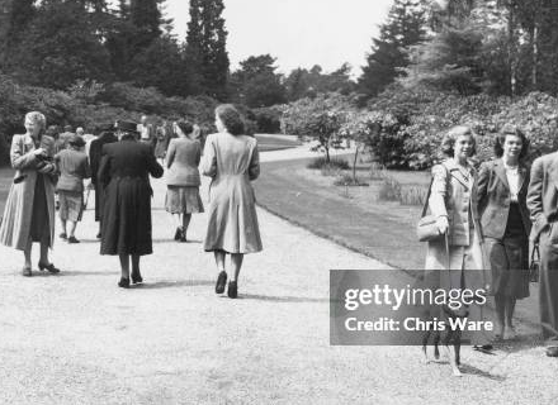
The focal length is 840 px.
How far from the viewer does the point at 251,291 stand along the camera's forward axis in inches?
349

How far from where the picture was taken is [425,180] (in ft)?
90.6

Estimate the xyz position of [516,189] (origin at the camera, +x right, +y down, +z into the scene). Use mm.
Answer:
(2003, -112, 7100)

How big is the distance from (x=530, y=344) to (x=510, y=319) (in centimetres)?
46

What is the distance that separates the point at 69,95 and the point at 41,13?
10379mm

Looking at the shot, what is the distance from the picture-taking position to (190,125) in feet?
39.5

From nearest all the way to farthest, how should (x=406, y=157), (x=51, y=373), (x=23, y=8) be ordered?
(x=51, y=373)
(x=406, y=157)
(x=23, y=8)

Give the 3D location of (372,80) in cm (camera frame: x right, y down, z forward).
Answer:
(862, -1132, 7782)

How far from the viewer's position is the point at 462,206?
244 inches

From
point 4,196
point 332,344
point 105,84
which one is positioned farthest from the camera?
point 105,84

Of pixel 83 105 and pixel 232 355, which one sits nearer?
pixel 232 355

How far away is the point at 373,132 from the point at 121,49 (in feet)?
162

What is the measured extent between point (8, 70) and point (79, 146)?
39.2m

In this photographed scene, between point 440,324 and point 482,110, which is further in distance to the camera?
point 482,110

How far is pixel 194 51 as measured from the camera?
79.9 meters

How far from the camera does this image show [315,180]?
90.0 feet

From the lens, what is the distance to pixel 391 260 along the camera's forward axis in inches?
421

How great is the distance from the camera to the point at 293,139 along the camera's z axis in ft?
202

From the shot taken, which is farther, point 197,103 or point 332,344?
point 197,103

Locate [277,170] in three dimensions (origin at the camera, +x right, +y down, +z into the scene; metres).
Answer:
(-0.07, -1.21, 31.46)

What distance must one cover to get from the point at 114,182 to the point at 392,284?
3.19 meters

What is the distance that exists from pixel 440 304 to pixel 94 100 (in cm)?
4156

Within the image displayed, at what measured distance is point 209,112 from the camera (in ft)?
191
